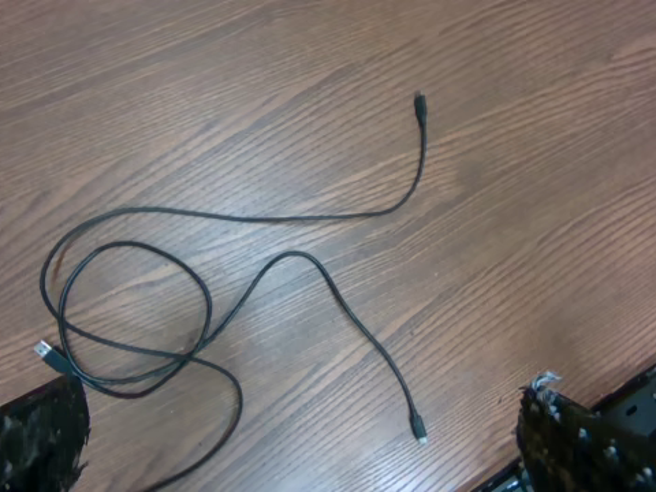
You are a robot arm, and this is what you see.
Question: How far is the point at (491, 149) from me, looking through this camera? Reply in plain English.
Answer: The point at (491, 149) is at a depth of 54.5 cm.

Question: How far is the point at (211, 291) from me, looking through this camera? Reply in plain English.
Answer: The point at (211, 291) is at a depth of 45.4 cm.

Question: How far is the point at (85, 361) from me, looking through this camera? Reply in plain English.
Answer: The point at (85, 361) is at a depth of 42.0 cm.

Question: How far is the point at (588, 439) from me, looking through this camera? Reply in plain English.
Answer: The point at (588, 439) is at a depth of 7.5 cm.

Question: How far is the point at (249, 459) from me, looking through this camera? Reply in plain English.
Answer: The point at (249, 459) is at a depth of 44.4 cm.

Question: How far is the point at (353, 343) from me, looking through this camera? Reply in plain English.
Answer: The point at (353, 343) is at a depth of 48.1 cm.

